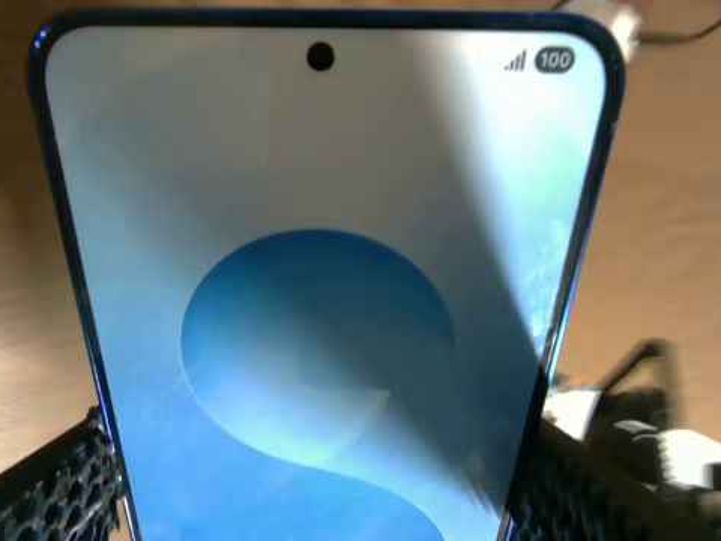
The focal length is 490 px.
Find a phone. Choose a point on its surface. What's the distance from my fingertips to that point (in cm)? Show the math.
Where the fingertips would meet: pixel (316, 443), depth ≈ 9.5 cm
Phone: pixel (325, 166), depth ≈ 6.7 cm
Forward = object depth − fingertip depth = 6.7 − 9.5 = -2.8 cm
Right of the fingertips ≈ 0.1 cm
Down from the fingertips ≈ -4.8 cm
Total distance = √(forward² + right² + down²) = √((-2.8)² + 0.1² + (-4.8)²) = 5.6 cm
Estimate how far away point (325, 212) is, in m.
0.070
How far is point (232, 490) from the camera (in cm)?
9.1
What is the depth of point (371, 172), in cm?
6.8
